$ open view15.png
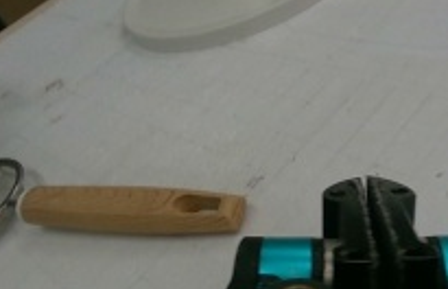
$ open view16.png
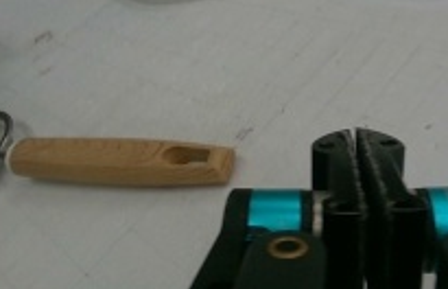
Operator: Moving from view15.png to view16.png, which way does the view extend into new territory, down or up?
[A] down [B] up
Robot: [A]
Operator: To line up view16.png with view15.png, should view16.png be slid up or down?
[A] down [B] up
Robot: [A]
